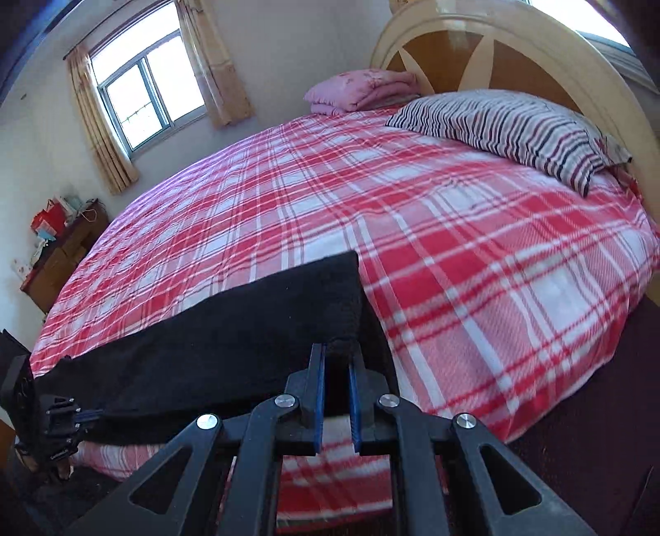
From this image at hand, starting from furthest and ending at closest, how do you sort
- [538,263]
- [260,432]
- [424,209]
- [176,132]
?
[176,132] > [424,209] > [538,263] > [260,432]

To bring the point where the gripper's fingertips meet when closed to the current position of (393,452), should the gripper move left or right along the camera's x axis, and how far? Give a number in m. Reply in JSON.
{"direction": "right", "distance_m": 0.018}

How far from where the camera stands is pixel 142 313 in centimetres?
31.8

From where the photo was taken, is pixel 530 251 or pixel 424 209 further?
pixel 424 209

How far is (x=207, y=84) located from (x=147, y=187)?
46.25 inches

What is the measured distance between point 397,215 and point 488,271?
0.423 feet

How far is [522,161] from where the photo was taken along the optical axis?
296 mm

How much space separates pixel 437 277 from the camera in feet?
0.560

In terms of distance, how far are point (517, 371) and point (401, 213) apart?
0.198 meters

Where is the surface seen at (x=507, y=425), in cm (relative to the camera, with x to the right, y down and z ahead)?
(9.2, 7.4, 9.4)

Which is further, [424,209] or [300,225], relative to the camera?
[300,225]

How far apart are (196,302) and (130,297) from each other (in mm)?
247

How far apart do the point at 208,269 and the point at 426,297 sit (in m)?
0.291

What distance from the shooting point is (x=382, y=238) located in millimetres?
235

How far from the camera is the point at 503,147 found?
0.326 meters

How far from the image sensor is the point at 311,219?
13.12 inches

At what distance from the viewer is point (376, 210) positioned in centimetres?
28.5

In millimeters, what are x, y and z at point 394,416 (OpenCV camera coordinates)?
(20, 42, 71)

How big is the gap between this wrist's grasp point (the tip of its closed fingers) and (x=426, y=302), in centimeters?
7.3

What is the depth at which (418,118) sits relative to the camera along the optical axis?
54.4cm

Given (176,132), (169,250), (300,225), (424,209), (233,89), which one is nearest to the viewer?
(424,209)

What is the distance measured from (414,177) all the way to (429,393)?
323 millimetres

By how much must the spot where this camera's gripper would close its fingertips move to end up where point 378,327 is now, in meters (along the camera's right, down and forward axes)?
(0.027, -0.010, 0.025)

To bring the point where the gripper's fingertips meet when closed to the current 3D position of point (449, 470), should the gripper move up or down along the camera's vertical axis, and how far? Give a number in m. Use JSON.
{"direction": "down", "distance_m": 0.019}

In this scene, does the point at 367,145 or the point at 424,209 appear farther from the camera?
the point at 367,145

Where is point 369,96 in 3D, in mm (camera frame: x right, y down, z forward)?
(158, -790, 846)

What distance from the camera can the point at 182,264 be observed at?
15.17 inches
